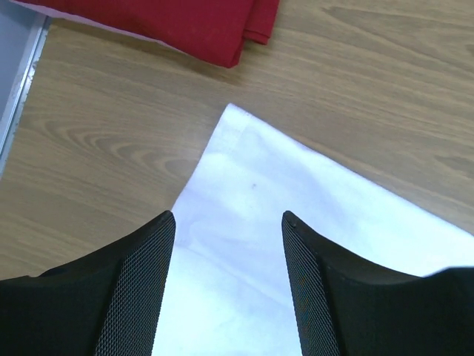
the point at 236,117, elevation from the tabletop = 1.7 cm
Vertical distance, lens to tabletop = 24.9 cm
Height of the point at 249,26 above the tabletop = 3.5 cm
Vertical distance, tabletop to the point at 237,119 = 1.7 cm
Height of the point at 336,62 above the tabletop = 0.0 cm
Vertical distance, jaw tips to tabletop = 10.1 cm
